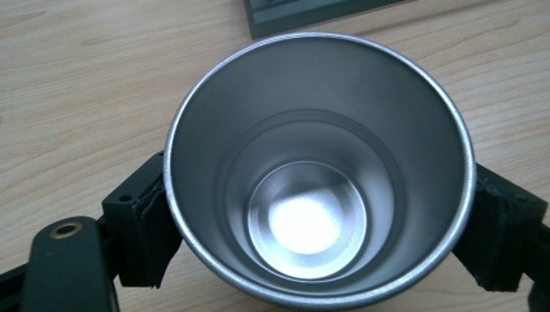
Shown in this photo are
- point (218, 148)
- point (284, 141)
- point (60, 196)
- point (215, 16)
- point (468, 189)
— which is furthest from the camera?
point (215, 16)

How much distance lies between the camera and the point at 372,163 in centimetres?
10.4

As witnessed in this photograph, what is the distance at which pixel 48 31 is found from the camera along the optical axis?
23.3cm

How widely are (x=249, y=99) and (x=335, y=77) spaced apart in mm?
29

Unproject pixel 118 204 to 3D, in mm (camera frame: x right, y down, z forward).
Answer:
(-37, 12, 67)

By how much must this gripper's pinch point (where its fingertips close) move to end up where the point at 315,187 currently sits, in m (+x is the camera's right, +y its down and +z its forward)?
(0.010, 0.007, 0.020)

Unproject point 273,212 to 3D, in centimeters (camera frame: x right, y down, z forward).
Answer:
(-0.1, 2.6, 13.2)

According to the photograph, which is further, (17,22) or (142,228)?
(17,22)

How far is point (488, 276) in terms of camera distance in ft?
0.227

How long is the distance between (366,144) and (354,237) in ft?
0.135

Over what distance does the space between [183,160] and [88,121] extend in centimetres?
15.3

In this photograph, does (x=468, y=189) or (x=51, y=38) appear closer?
(x=468, y=189)

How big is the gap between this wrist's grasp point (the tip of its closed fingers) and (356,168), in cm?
2.4

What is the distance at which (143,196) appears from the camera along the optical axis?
0.070 m

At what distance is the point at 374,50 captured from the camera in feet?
0.265

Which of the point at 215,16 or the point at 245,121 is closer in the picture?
the point at 245,121

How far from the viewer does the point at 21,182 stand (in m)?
0.174

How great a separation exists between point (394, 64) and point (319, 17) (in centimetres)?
14.7

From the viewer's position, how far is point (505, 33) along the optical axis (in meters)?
0.189

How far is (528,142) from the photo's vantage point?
6.13 inches

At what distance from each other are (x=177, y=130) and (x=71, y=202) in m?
0.135

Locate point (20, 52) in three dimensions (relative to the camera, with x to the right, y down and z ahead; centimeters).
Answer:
(-20.5, -8.3, 22.5)

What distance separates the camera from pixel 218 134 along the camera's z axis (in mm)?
92

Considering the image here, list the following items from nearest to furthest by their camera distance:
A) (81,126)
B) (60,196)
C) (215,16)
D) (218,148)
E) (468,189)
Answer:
(468,189)
(218,148)
(60,196)
(81,126)
(215,16)

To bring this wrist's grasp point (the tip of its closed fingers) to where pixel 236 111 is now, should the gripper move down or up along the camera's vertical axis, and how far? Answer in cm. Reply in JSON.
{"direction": "up", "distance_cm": 2.2}

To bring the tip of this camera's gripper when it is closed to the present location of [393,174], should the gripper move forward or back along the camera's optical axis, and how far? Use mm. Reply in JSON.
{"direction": "back", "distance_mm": 18}

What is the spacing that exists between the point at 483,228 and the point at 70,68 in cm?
26.6
